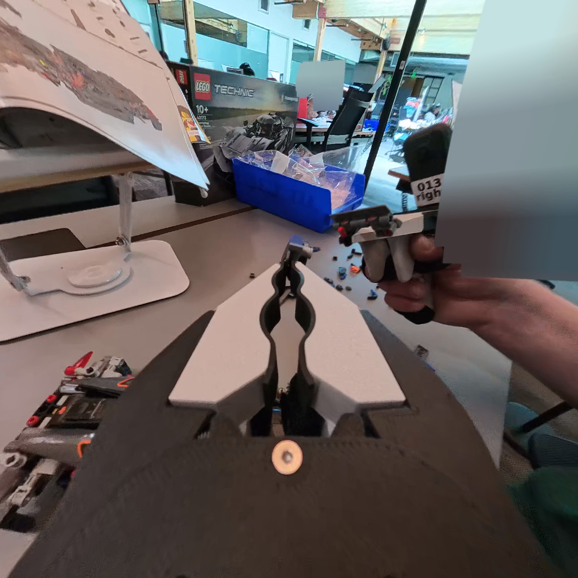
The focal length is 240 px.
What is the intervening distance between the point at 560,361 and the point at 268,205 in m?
0.56

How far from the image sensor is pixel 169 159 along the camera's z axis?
0.30m

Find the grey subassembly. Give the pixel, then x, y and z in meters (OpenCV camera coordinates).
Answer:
[364,219], at (0.053, -0.049, 0.171)

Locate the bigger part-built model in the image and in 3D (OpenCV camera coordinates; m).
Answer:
(62,403), at (-0.172, 0.087, 0.184)

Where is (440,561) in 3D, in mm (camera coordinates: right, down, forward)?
(23, 42, 37)

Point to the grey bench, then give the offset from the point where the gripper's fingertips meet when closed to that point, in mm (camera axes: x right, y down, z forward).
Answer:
(219, 250), offset (-132, -58, 306)

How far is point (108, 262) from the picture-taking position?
371 mm

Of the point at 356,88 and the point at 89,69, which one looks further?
the point at 356,88

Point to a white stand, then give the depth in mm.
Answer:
[94,272], 350 mm

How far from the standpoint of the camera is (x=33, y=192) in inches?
35.29

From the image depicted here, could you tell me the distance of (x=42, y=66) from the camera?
20.2cm

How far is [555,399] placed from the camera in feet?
3.82

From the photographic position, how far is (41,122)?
212 mm

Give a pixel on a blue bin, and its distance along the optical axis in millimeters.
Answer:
(294, 194), 546 millimeters

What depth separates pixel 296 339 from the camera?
0.32 metres

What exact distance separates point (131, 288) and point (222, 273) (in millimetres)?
131

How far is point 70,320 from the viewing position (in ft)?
0.95

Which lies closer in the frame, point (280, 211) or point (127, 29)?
point (127, 29)

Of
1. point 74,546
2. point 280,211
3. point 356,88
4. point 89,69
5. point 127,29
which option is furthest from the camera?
point 356,88

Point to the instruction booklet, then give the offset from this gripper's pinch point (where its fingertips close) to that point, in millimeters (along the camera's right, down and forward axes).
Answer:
[94,81], offset (-210, -208, 109)

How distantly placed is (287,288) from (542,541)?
0.33m

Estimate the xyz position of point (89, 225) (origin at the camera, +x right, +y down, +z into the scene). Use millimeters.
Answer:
(-383, -123, 465)

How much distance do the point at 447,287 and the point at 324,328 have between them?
21.9 cm
